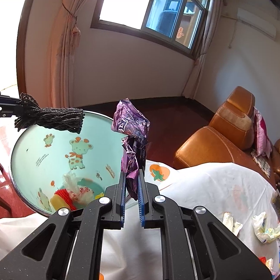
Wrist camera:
Operator: From the camera's point of view, is the orange-brown leather sofa at (217, 135) more than 2000 mm away? Write 1 for yes and 0 for no.
Robot: 0
Operator: From the camera's point of view, is the crumpled purple foil wrapper at (131, 128) more than 72 mm away? Write 1 for yes and 0 for no.
Robot: 1
Operator: From the camera's point of view, is the bin at (30, 155) more than 100 mm away? Write 1 for yes and 0 for no.
Robot: 1
Operator: From the camera's point of view, is the spot at pixel (30, 81) more than 400 mm away? Write 1 for yes and 0 for no.
Robot: 1
Operator: From the camera's point of view, is the white cloth at (206, 190) more than 270 mm away? Write 1 for yes and 0 for no.
Robot: 0
Operator: From the camera's point of view, is the spot at pixel (146, 62) more than 3300 mm away? Write 1 for yes and 0 for no.
Robot: 0
Operator: From this vantage point, how far off is the spot at pixel (177, 132) (mm)?
Robot: 1564 mm
